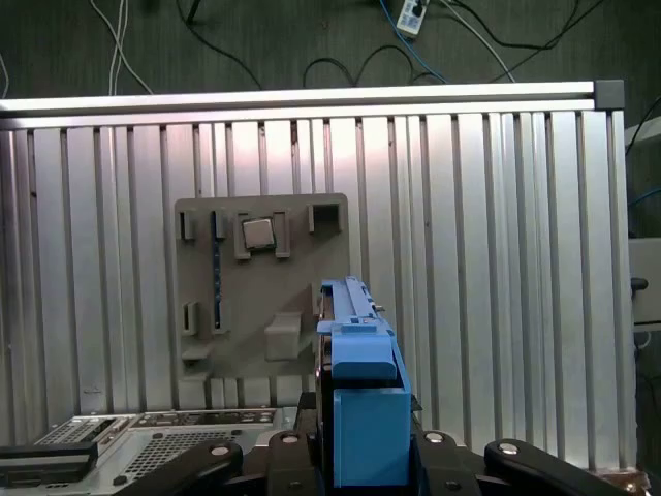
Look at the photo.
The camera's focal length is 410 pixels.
* **distance from point (154, 32) to point (569, 305) (m):** 1.44
* **depth reading for point (154, 32) (m):** 1.33
* **point (31, 38) distance from viewpoint (m):** 1.32
* **distance point (31, 38) to point (62, 22) (m):** 0.11
* **point (333, 33) → point (300, 88) length (m):** 0.21
* **point (62, 22) or point (569, 305) in front:** point (569, 305)
